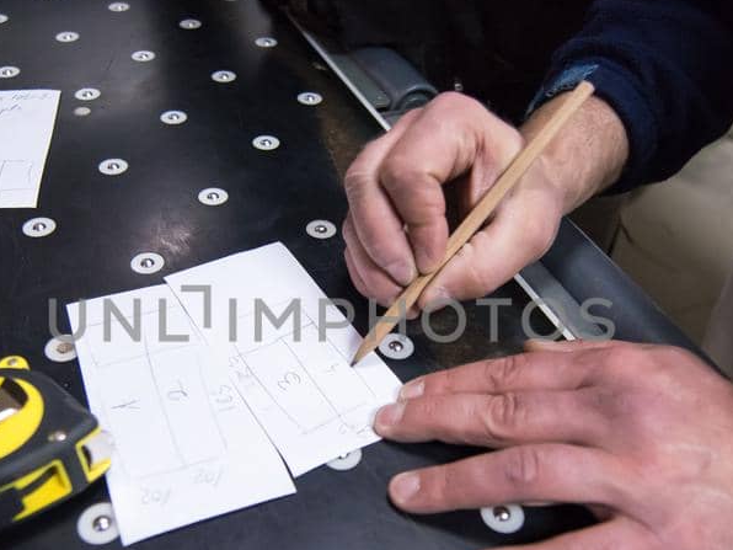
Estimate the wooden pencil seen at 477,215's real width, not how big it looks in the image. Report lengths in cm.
0.8cm
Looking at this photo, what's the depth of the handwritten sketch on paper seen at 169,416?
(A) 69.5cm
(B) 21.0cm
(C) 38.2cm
C
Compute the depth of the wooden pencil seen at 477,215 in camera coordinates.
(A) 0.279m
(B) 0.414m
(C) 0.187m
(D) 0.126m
B
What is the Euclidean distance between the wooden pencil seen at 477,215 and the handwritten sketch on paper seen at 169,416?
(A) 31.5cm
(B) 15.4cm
B
